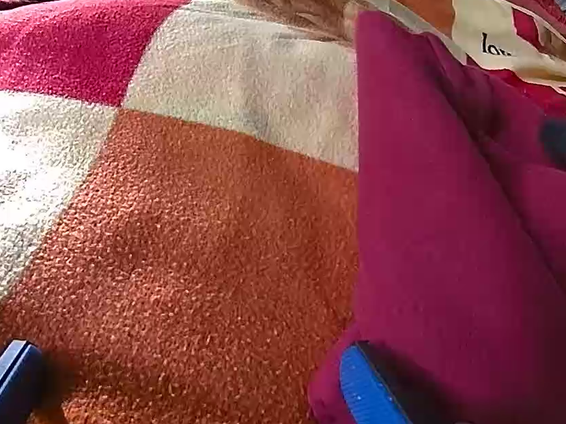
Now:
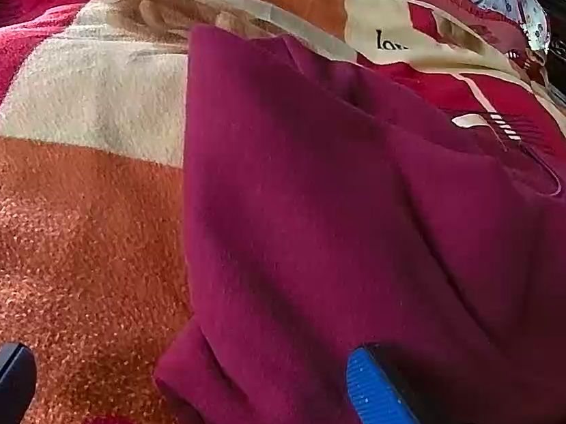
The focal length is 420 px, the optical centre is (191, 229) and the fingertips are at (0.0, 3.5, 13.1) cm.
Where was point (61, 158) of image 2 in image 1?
[206, 140]
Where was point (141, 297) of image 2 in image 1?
[294, 301]
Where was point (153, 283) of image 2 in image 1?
[305, 286]
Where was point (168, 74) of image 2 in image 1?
[316, 62]
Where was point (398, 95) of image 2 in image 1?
[524, 107]
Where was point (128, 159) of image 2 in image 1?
[279, 149]
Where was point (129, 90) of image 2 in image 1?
[276, 74]
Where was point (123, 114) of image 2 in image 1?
[271, 99]
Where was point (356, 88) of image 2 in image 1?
[492, 95]
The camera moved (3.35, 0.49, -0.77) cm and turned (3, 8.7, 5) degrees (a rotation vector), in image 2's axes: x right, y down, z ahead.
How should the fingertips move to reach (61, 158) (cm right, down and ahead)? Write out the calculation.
In image 1: (206, 140)
Lens distortion: too large to triangulate
Depth ≈ 17.0 cm
Right of the camera ≈ -5.5 cm
Down from the camera ≈ -3.0 cm
Offset = (right, down, depth) - fingertips = (-5.5, -3.0, 17.0) - (0.0, 3.5, 13.1) = (-5.5, -6.5, 3.9) cm
Between the fingers? no
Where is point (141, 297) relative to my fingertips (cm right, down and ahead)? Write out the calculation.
In image 1: (294, 301)
Lens distortion: small
With the camera's turn undone = (294, 301) rotated by (-3, -8.7, -5) degrees = (236, 315)
Disparity in x = 236 - 141 = 95 px
Pixels from centre = 236 - 191 = 45 px
Depth = (focal length × move right - pixels from centre × move ahead) / disparity = (420 × 3.35 - 45 × (-0.77)) / 95 = (1407 - (-34.65)) / 95 = 1441.65 / 95 = 15.2 cm
Right of the camera = (x - centre x) × depth / focal length = (141 - 191) × 15.2 / 420 = -1.8 cm
Down from the camera = (y - centre y) × depth / focal length = (297 - 229) × 15.2 / 420 = 2.5 cm
Offset = (right, down, depth) - fingertips = (-1.8, 2.5, 15.2) - (0.0, 3.5, 13.1) = (-1.8, -1.0, 2.1) cm
Between the fingers? no
